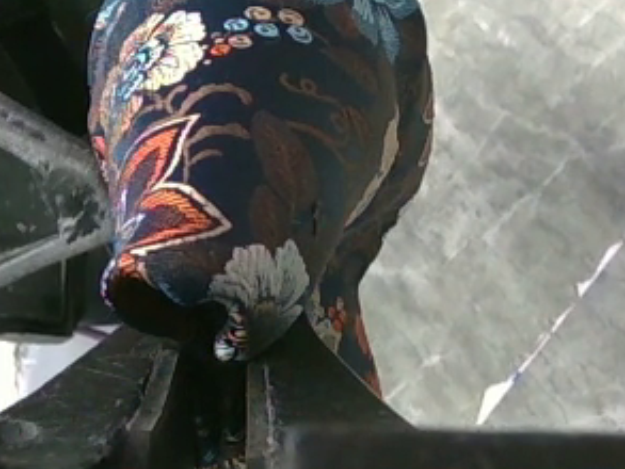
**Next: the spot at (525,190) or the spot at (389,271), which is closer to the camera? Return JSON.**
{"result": "spot at (525,190)"}

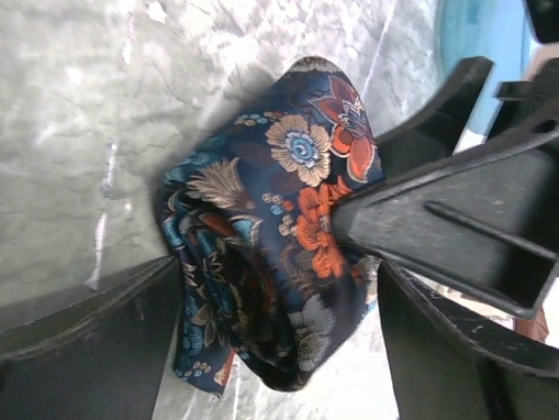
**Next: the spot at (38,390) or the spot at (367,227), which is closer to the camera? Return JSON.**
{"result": "spot at (38,390)"}

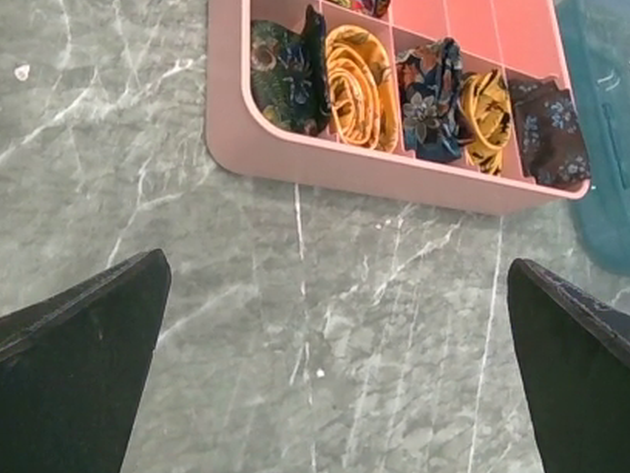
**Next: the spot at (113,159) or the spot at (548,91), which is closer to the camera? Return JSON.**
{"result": "spot at (113,159)"}

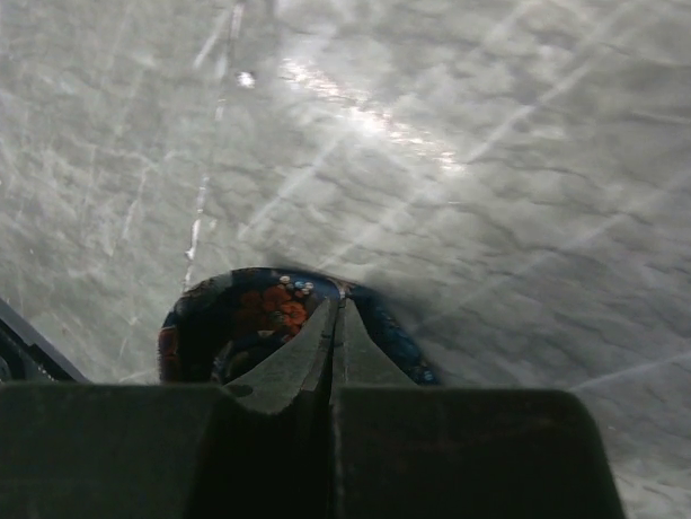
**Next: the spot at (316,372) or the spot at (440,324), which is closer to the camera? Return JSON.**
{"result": "spot at (316,372)"}

